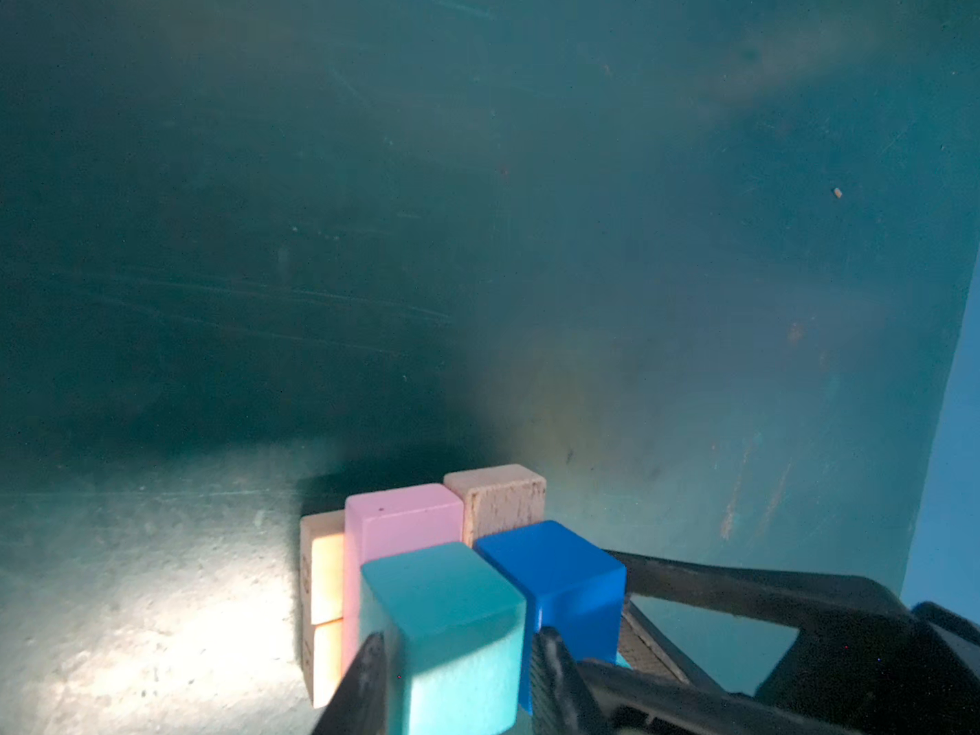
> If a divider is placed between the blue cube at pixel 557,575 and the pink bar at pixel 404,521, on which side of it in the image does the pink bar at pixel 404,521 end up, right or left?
left
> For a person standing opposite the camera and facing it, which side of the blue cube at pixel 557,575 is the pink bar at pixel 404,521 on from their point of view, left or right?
right
